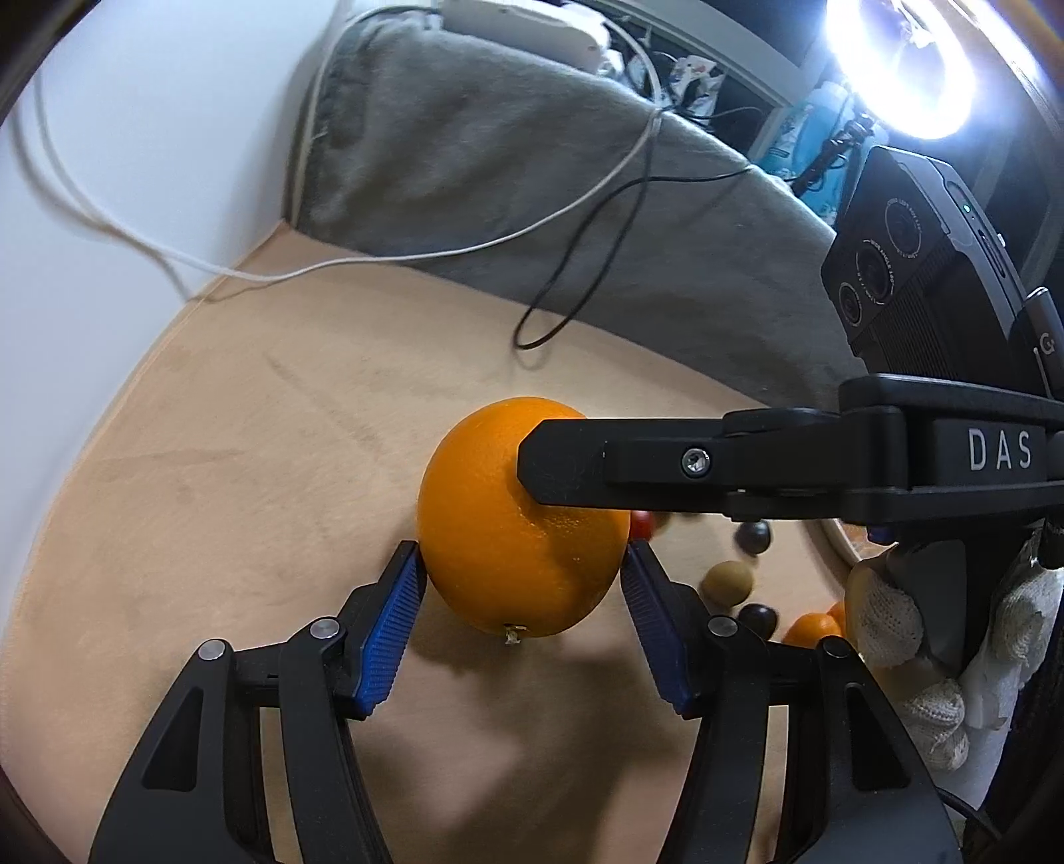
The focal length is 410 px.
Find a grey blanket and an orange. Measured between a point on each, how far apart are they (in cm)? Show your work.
Grey blanket: at (445, 139), depth ≈ 21.8 cm
Orange: at (511, 562), depth ≈ 9.2 cm
Offset across the image ≈ 23.8 cm
Depth offset = 21.8 − 9.2 = 12.6 cm
Total distance = √(offset across the image² + depth offset²) = √(23.8² + 12.6²) = 26.9 cm
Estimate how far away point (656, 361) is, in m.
0.333
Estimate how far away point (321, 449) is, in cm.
16.5
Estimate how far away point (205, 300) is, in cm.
18.8
